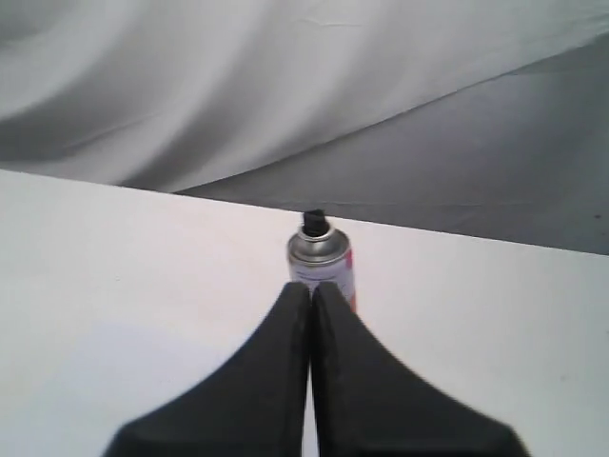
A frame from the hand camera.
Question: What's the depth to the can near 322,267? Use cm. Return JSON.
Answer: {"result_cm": 39.3}

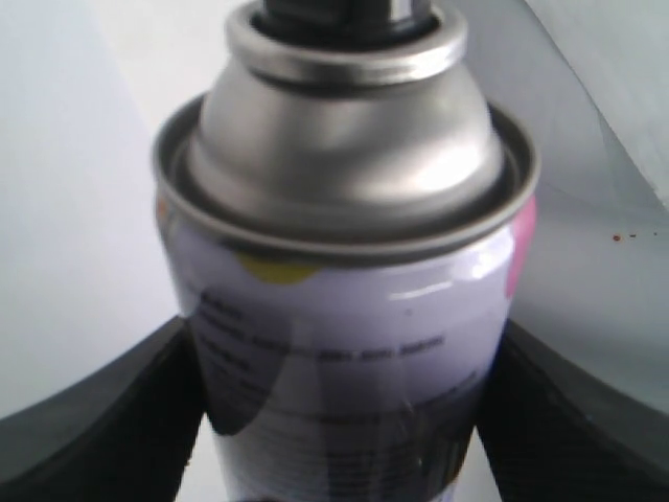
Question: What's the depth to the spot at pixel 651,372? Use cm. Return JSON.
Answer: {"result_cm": 81.2}

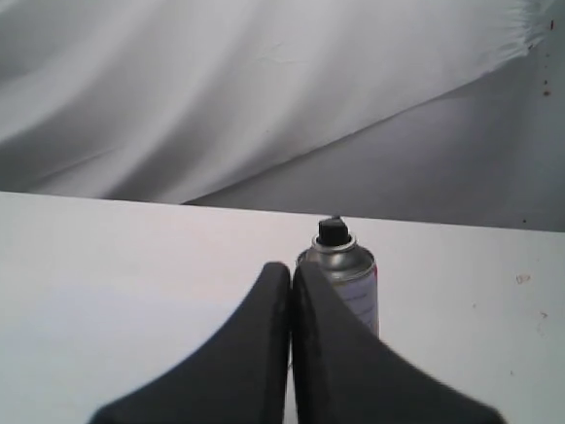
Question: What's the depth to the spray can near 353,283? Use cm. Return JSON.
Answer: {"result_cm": 33.1}

